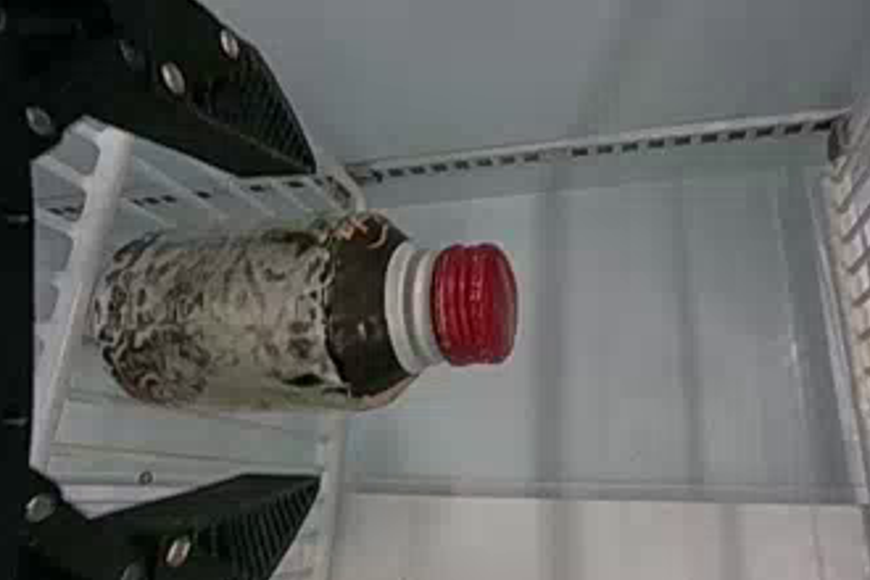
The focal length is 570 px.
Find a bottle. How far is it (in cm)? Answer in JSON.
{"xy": [272, 320], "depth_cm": 16.2}
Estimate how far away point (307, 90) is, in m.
0.28
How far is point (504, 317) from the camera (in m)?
0.17
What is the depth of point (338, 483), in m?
0.32
